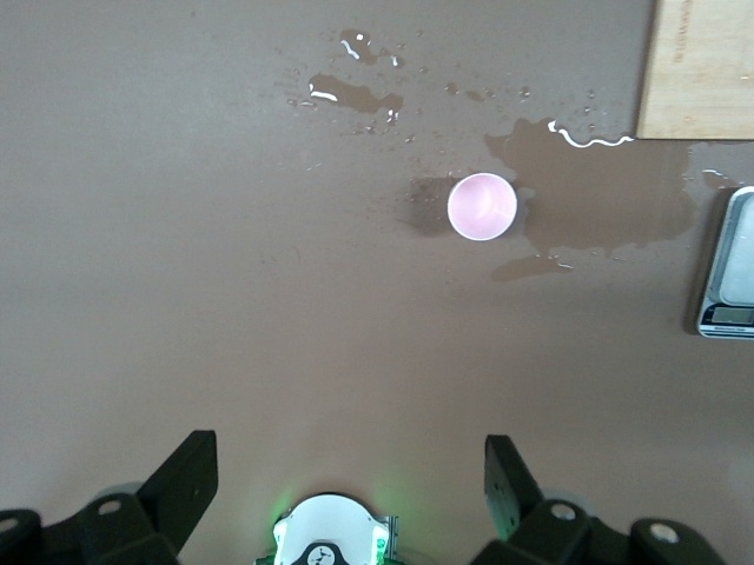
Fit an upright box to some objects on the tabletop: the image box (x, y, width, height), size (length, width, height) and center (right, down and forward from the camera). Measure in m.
- pink cup: [448, 173, 69, 68], [0.076, 0.075, 0.072], [0.124, -0.097, 0.565] m

